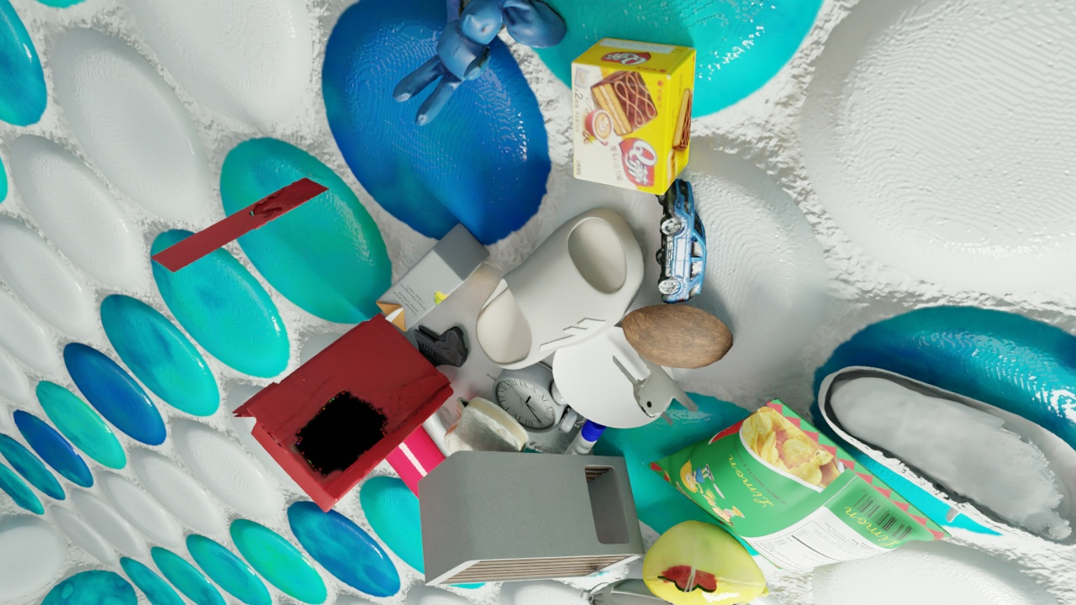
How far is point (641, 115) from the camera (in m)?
0.601
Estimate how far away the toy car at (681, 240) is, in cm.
68.7
